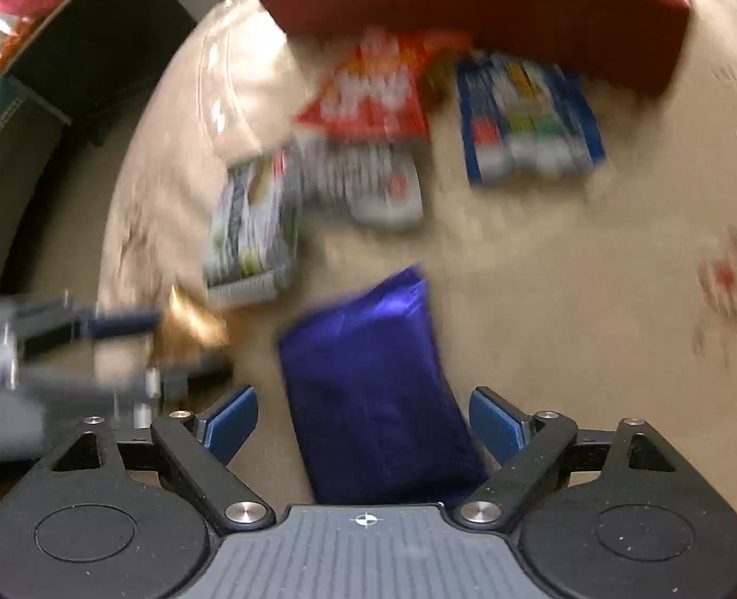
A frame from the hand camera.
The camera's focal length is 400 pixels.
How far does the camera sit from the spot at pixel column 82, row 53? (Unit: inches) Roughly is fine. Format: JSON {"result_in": 20}
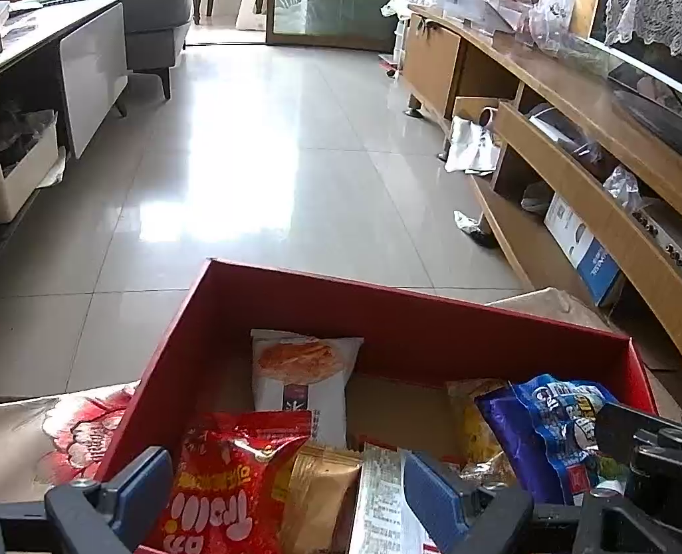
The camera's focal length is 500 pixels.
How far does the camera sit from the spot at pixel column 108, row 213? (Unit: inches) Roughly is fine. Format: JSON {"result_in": 37}
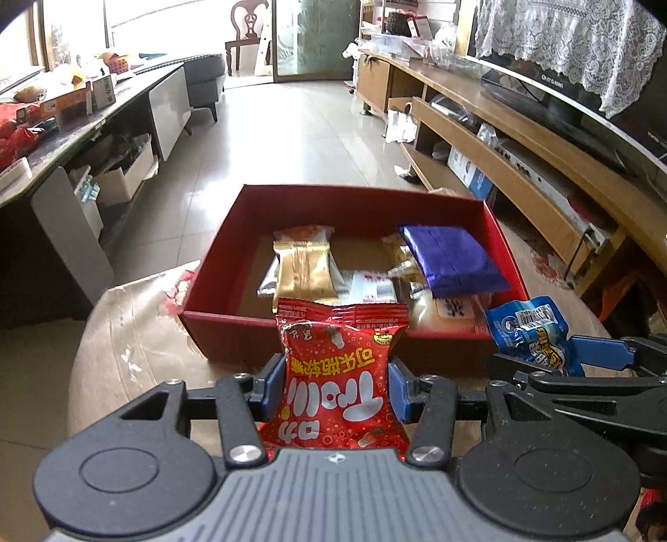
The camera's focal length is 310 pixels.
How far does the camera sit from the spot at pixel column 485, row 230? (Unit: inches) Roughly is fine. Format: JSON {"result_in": 12}
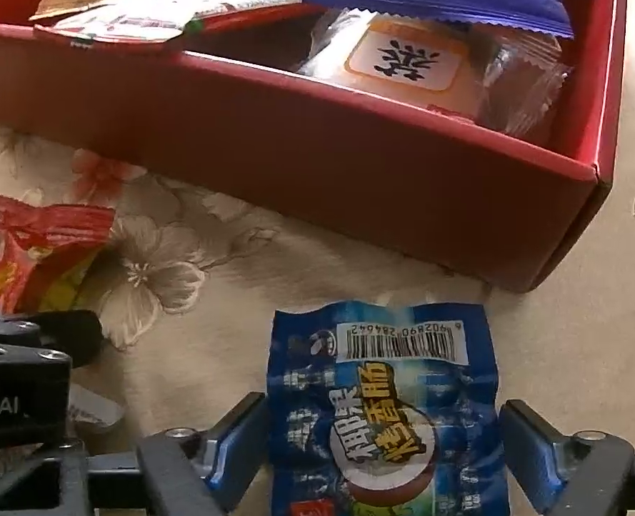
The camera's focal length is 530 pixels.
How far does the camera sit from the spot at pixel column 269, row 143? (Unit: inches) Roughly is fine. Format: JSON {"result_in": 6}
